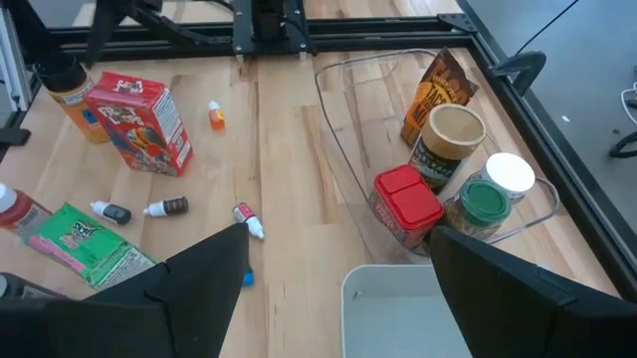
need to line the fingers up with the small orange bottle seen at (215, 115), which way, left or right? left
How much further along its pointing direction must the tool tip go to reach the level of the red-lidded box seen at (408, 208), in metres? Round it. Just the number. 0.18
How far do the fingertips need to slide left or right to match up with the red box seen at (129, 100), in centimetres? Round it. 20 to the left
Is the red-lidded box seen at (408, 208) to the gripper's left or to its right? right
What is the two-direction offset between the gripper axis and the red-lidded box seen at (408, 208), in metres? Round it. 0.08 to the right, 0.08 down
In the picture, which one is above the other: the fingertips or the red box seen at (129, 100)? the red box seen at (129, 100)
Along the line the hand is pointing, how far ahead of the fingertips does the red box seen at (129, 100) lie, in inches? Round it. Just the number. 9
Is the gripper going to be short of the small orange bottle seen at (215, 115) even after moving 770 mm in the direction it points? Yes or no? no
